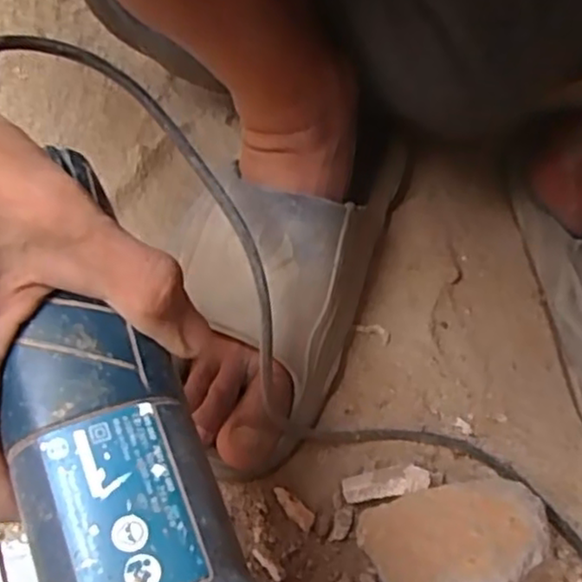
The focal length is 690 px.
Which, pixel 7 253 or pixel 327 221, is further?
pixel 327 221

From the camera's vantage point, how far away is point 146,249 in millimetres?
212

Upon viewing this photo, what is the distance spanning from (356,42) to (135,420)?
9.32 inches

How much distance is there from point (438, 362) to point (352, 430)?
7.4 cm

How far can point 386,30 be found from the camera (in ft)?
1.105

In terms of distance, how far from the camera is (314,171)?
38.9 centimetres

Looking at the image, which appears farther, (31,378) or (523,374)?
(523,374)

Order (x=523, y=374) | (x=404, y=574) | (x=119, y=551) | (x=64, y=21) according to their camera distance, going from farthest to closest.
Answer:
1. (x=64, y=21)
2. (x=523, y=374)
3. (x=404, y=574)
4. (x=119, y=551)

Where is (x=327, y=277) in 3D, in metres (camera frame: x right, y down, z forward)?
(0.019, -0.005, 0.390)

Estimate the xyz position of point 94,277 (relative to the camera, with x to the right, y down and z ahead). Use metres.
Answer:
(-0.059, -0.003, 0.207)

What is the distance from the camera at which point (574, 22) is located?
322 mm

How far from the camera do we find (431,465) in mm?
410

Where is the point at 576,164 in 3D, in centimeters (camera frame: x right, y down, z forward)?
(17.4, -7.3, 46.2)

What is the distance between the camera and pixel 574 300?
0.449 metres

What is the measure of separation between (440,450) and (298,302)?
0.130m

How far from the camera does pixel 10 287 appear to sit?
0.206 meters

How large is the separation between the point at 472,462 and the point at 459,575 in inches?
4.46

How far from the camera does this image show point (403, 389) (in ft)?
1.405

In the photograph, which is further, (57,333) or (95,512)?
(57,333)

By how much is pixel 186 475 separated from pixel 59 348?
56mm

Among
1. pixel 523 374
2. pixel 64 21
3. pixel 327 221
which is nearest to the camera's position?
pixel 327 221

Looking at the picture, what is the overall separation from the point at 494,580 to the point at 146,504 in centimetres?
18.6

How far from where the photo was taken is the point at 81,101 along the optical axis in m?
0.505
